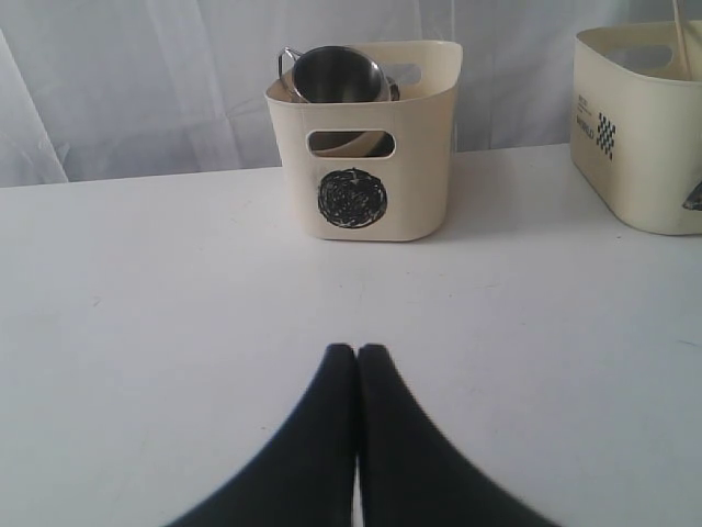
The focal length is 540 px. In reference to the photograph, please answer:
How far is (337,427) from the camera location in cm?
8.2

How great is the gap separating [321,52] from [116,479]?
37.7 cm

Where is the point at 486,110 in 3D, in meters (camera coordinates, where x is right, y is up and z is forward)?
(0.192, 0.180, 0.756)

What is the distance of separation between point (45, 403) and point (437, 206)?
0.355m

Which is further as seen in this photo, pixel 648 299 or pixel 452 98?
pixel 452 98

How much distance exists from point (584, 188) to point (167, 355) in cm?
45.5

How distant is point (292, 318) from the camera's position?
17.26 inches

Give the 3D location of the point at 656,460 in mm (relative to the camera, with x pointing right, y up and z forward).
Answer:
(168, -121, 299)

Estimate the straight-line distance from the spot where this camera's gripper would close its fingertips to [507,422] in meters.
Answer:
0.243

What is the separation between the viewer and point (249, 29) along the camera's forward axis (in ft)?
2.331

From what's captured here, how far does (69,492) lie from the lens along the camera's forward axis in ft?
1.027

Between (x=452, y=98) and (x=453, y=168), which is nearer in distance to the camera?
(x=452, y=98)

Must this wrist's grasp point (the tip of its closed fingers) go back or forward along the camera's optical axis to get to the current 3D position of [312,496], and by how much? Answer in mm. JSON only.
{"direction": "back", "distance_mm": 55}

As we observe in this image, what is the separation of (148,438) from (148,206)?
1.218 ft

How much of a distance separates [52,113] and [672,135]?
0.762 metres

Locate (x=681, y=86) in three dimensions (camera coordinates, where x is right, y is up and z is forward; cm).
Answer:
(25.0, 11.5, 41.0)

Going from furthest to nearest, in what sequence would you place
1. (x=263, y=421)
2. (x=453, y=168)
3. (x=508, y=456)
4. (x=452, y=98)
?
(x=453, y=168) → (x=452, y=98) → (x=263, y=421) → (x=508, y=456)

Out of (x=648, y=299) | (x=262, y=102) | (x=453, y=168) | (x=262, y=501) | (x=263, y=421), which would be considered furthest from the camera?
(x=262, y=102)

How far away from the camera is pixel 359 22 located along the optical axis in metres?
0.704

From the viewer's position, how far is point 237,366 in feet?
1.294

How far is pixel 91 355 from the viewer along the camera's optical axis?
42.0 cm

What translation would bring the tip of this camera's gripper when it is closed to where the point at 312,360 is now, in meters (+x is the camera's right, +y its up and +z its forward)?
(-0.029, -0.056, 0.272)

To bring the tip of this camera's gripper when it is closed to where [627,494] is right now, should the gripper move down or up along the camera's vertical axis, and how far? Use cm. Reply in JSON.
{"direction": "down", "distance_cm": 10.0}

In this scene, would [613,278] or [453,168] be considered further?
[453,168]

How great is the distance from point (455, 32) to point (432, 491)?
28.32 inches

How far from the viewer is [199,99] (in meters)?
0.757

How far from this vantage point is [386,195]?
0.492 metres
